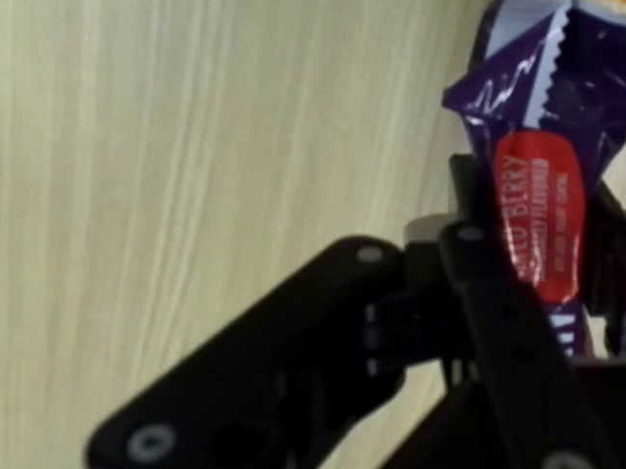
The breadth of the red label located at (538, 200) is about 0.7 in.
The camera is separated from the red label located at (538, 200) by 5.5 in.
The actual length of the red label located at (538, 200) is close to 1.4 in.
